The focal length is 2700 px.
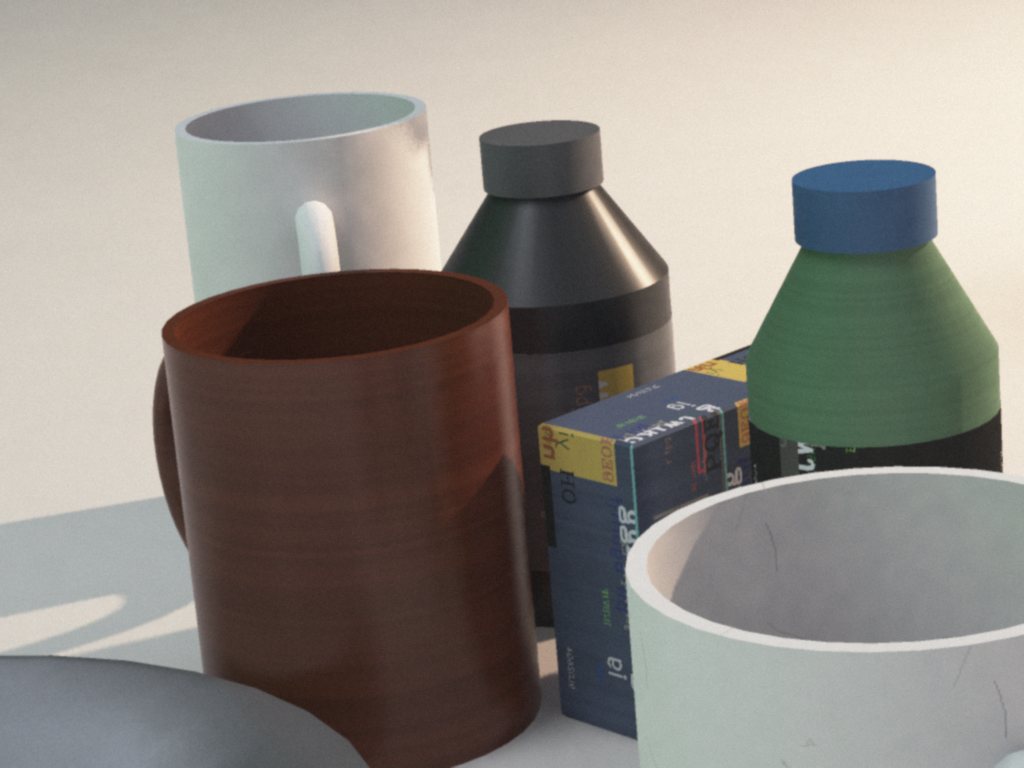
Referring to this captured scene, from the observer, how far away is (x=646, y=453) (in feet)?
1.91

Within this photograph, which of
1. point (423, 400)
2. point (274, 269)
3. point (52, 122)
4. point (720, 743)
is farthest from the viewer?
point (52, 122)

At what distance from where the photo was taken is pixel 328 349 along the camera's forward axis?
644mm

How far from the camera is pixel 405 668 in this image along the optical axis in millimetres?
589

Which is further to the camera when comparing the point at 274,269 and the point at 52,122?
the point at 52,122

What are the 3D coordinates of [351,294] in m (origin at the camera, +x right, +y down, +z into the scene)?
(-0.038, -0.021, 0.640)

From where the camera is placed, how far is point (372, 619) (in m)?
0.58

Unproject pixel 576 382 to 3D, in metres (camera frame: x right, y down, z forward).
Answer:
(0.016, 0.000, 0.655)

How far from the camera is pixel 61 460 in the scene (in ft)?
2.75

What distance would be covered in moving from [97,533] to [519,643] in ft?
0.66

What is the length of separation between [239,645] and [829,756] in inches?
10.11

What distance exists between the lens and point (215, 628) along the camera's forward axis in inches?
23.72

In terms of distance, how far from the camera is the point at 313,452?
57.3cm

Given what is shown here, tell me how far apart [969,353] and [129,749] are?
200mm

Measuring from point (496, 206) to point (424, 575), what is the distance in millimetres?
116

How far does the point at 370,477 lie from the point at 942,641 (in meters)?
0.24

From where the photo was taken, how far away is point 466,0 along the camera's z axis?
66.14 inches

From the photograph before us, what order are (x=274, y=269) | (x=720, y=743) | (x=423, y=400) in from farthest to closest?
(x=274, y=269) > (x=423, y=400) > (x=720, y=743)

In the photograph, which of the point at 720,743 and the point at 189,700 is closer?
the point at 720,743

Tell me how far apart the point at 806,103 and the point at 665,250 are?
0.904 ft

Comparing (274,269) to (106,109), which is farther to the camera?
(106,109)

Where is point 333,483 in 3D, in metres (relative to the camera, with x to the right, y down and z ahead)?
(-0.038, 0.021, 0.575)

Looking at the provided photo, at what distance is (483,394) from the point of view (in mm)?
588
